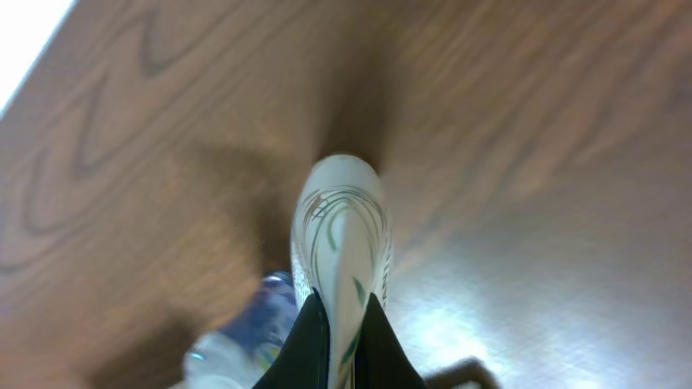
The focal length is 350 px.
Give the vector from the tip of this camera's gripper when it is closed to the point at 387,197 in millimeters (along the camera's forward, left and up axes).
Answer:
(163, -33, 32)

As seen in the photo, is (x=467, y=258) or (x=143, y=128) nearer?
(x=467, y=258)

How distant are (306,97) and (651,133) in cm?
22.0

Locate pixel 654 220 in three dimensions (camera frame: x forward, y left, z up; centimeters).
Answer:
(21.1, -19.0, -1.7)

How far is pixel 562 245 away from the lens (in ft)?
0.751

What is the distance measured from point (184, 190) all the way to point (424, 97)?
219 millimetres

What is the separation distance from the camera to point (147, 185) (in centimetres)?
32.3

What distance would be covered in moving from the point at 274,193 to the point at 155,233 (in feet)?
0.444

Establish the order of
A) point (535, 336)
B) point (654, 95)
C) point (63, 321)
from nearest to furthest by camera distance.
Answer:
point (654, 95)
point (535, 336)
point (63, 321)

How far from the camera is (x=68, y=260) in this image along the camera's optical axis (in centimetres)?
37.3

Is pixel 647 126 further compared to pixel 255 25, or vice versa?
pixel 255 25

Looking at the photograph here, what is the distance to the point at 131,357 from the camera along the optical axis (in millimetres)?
369

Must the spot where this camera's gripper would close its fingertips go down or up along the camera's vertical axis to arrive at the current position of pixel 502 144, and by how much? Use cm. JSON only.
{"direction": "up", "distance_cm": 6.7}

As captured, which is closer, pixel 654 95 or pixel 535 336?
pixel 654 95

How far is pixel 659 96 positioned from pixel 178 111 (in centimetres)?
33.8

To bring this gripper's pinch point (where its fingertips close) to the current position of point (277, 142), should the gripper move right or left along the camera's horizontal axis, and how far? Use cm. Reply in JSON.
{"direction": "left", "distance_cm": 5.1}

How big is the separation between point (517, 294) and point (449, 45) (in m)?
0.175

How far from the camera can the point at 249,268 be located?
0.305 metres

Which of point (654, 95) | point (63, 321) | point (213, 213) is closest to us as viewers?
point (654, 95)

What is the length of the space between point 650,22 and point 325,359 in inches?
9.98

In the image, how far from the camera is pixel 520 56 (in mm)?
218

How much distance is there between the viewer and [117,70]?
0.312 m

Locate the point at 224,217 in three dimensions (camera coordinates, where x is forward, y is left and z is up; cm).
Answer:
(30.4, 10.3, -2.1)

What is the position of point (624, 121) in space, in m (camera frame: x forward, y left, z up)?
(0.208, -0.168, 0.043)

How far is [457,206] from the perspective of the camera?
24.5 centimetres

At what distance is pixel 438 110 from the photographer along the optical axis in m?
0.238

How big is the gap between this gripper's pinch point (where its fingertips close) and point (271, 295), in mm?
176
